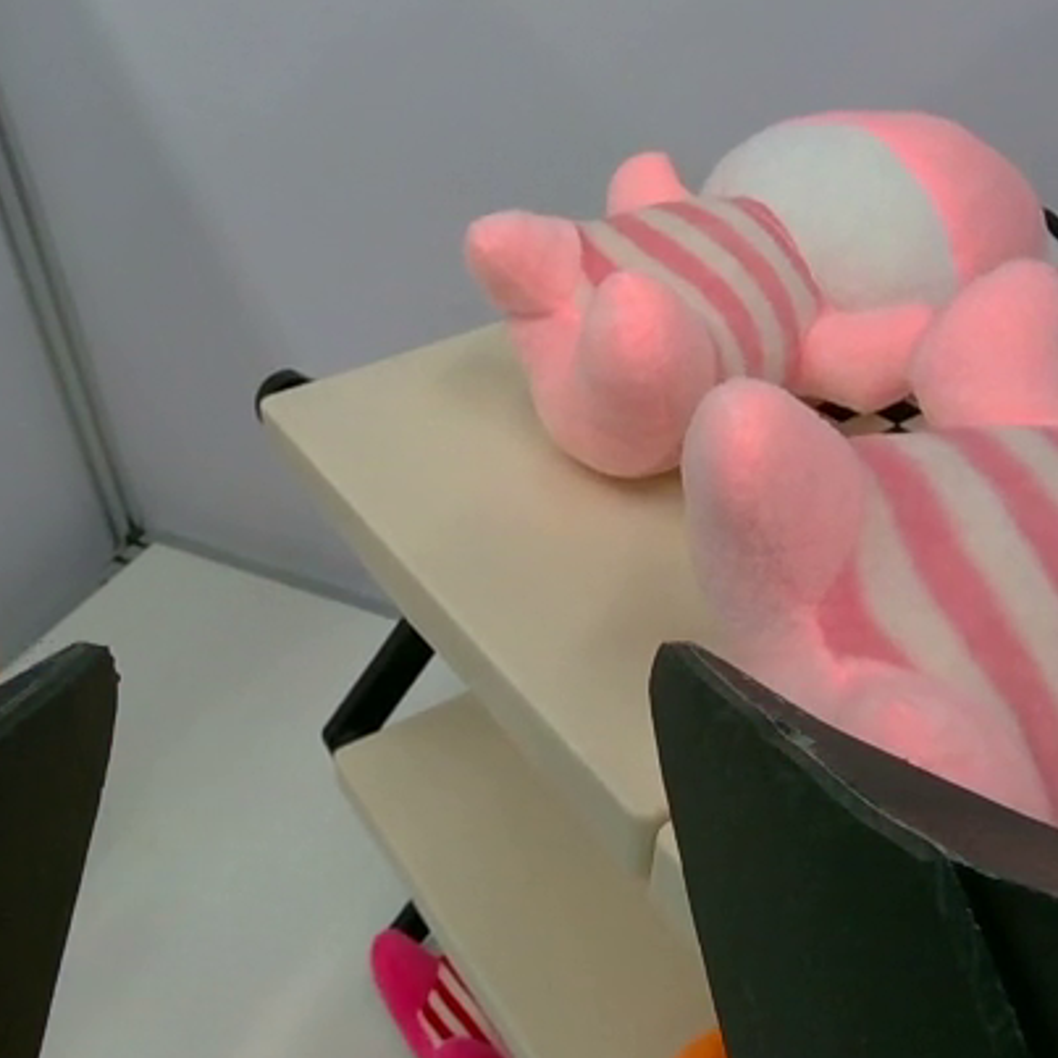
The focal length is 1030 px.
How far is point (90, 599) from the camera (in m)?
1.015
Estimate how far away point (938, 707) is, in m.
0.154
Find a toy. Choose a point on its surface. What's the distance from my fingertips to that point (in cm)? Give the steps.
Where the fingertips would meet: at (381, 663), depth ≈ 14.9 cm
Toy: at (802, 276), depth ≈ 30.6 cm
Forward = object depth - fingertip depth = 30.6 - 14.9 = 15.7 cm
Right of the fingertips ≈ 12.2 cm
Down from the fingertips ≈ -9.4 cm
Distance = sqrt(forward^2 + right^2 + down^2) = sqrt(15.7^2 + 12.2^2 + (-9.4)^2) = 22.0 cm
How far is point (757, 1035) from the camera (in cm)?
10.7
